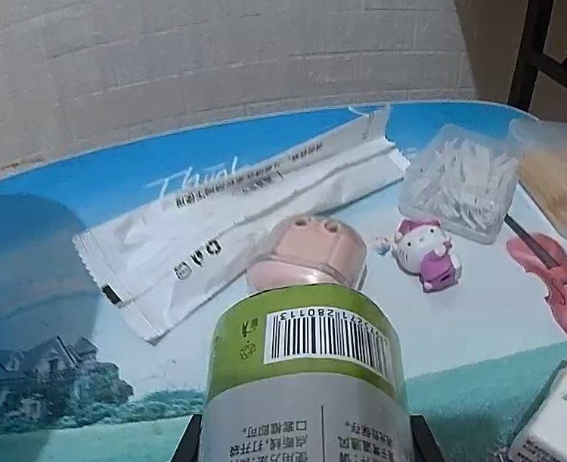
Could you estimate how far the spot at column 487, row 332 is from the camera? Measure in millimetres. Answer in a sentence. The camera is separated from the spot at column 487, row 332 by 171 mm.
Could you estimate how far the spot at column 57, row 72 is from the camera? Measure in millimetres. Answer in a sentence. The camera is separated from the spot at column 57, row 72 by 651 mm.
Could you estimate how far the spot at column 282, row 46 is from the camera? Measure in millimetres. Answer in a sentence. The camera is separated from the spot at column 282, row 46 by 718 mm.
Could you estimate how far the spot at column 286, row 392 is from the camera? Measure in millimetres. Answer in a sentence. The camera is separated from the spot at column 286, row 392 by 83 mm.
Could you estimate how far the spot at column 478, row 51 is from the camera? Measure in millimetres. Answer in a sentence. The camera is separated from the spot at column 478, row 51 by 778 mm.
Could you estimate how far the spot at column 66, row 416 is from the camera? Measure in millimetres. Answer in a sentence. The camera is separated from the spot at column 66, row 416 by 148 mm.
